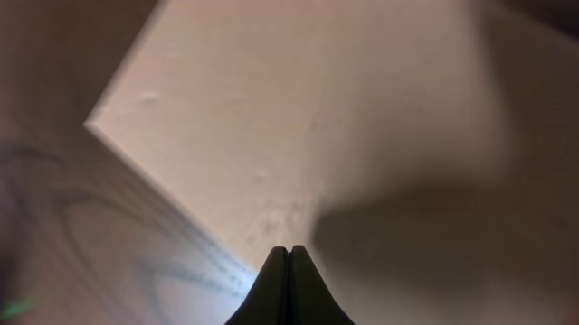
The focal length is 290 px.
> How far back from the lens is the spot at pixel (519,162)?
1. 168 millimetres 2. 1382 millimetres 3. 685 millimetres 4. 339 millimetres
1.
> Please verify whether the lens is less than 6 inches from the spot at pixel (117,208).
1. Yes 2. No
2.
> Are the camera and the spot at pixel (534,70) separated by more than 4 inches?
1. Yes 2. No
1.
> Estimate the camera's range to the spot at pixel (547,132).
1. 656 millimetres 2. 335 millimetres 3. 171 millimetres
3.
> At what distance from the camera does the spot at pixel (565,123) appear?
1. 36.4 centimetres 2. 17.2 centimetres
2.
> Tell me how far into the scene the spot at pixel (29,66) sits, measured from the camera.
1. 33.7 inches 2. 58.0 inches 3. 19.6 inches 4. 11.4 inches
4.
